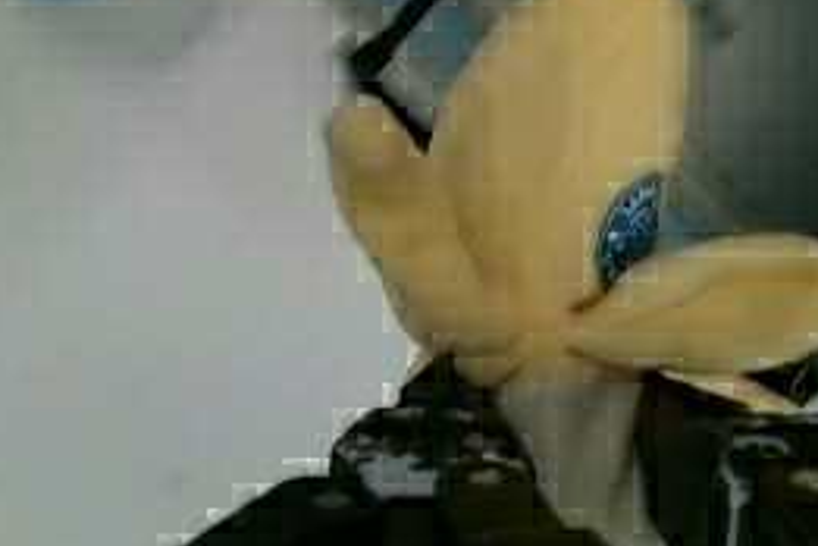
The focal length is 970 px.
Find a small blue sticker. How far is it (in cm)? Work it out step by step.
Position in the image: (628, 236)
Opposite edges: (612, 283), (648, 176)
Size in pixels = √((648 − 612)² + (283 − 176)²) = 113 px
Physical size ≈ 2.0 cm
Depth = focal length × physical size ÷ size in pixels = 970 × 2.0 ÷ 113 = 17.2 cm
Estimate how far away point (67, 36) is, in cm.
48.5
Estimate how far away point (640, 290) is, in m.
0.171
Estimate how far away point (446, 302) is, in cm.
17.2
